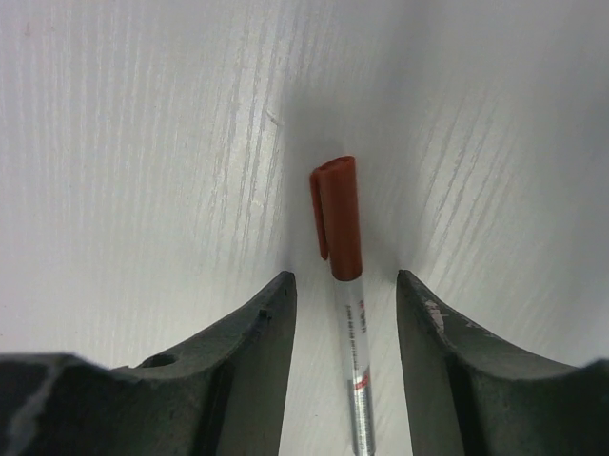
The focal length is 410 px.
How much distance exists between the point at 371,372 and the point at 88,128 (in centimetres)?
13.6

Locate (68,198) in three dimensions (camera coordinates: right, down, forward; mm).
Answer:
(-80, -10, 148)

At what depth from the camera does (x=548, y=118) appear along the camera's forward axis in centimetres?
11.8

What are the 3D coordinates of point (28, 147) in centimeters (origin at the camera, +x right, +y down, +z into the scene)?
(-8.8, -2.6, 14.2)

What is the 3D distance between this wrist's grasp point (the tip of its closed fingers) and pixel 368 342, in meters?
0.032

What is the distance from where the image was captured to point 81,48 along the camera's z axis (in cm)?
12.6

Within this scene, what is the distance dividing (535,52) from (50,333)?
20.3 cm

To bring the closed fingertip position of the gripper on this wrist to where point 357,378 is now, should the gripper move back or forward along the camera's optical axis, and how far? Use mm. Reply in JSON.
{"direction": "forward", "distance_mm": 22}

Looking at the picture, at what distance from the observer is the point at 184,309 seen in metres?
0.164

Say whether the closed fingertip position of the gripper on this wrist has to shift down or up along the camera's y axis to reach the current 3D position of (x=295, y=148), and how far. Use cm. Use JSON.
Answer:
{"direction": "up", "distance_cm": 4.4}

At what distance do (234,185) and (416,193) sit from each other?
60 mm

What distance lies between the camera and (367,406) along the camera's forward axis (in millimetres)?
177

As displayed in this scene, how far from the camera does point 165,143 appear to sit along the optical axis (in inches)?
5.35

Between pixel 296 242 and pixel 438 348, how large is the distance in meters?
0.076

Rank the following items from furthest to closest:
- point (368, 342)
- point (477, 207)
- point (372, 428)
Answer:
point (372, 428), point (368, 342), point (477, 207)

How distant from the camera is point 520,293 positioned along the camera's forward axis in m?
0.144

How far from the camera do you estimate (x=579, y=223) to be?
0.130 m

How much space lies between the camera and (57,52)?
12.8cm

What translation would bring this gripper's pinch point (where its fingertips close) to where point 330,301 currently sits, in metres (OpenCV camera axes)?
(-0.005, 0.009, 0.007)

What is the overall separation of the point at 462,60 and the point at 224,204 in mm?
88

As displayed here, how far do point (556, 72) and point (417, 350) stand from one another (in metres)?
0.089

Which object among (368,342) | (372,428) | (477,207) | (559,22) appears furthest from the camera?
(372,428)

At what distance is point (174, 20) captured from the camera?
120 mm

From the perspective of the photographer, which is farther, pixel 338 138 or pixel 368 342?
pixel 368 342

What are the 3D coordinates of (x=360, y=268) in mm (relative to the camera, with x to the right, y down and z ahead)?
(20, 14, 145)

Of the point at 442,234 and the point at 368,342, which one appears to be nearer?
the point at 442,234

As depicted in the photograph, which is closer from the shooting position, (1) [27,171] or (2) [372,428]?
(1) [27,171]
